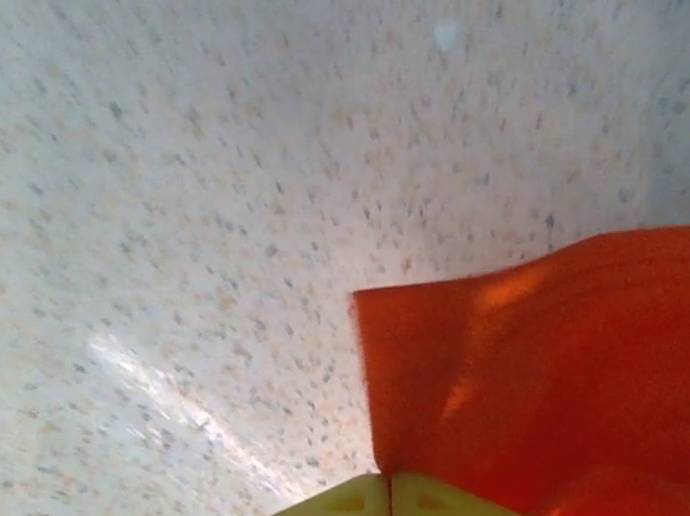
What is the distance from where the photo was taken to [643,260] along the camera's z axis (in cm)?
19.2

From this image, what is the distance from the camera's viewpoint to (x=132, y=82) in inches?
8.21

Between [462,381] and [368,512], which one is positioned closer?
[368,512]

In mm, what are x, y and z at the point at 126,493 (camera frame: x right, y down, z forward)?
(-80, 86, 213)

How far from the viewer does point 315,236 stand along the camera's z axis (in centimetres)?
20.4

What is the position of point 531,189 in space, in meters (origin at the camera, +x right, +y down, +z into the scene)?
(0.064, -0.024, 0.197)

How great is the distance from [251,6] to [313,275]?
94mm

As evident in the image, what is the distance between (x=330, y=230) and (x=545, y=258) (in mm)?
75

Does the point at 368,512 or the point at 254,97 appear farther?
the point at 254,97

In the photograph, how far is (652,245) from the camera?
0.632ft

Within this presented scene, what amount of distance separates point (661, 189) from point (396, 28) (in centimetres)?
10.6

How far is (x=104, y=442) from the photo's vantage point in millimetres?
213

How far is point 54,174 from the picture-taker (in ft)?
0.695

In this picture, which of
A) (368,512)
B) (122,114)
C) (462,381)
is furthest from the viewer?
(122,114)

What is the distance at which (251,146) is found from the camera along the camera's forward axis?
8.08 inches

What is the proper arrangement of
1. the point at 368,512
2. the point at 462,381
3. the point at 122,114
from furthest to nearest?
the point at 122,114 > the point at 462,381 > the point at 368,512

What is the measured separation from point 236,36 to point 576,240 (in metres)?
0.136

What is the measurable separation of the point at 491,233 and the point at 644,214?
5.3 centimetres

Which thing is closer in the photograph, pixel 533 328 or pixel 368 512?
pixel 368 512

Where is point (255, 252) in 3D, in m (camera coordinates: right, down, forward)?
(-0.031, -0.002, 0.206)

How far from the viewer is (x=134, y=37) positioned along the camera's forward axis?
0.683 ft

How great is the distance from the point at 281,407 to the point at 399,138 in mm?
103

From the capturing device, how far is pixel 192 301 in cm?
20.9
